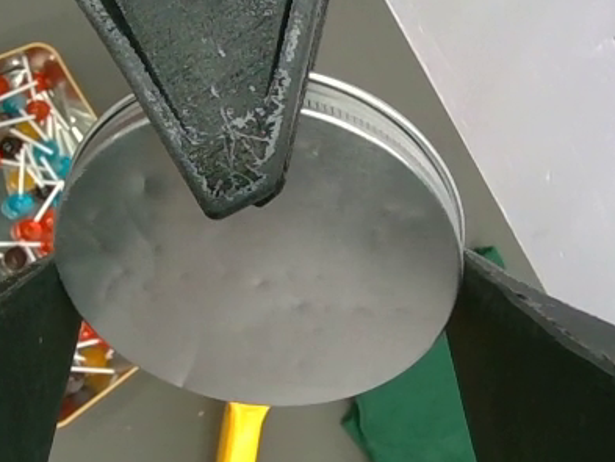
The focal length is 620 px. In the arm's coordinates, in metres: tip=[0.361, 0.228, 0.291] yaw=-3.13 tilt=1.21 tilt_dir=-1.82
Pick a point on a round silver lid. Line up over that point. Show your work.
Round silver lid: pixel (312, 296)
Where the gripper would land: (263, 260)
Error right in the image ≈ -0.007 m (measured in the arm's xy plane; from this camera angle, the point appears right of the landing spot)
Error up in the image ≈ -0.011 m
Image right, in the arm's axes = (cos(yaw), sin(yaw)) = (cos(-3.13), sin(-3.13)) = (-1.000, -0.012)
Image up, in the arm's axes = (-sin(yaw), cos(yaw)) = (0.012, -1.000)
Move = error right × image right + error up × image up = -0.007 × (-1.000, -0.012) + (-0.011) × (0.012, -1.000) = (0.007, 0.011) m
New position = tip + move = (0.361, 0.228) + (0.007, 0.011) = (0.368, 0.239) m
Length of the move = √(0.007² + 0.011²) = 0.013 m
Lined up to begin with (within 0.02 m)? 0.013 < 0.02, so yes
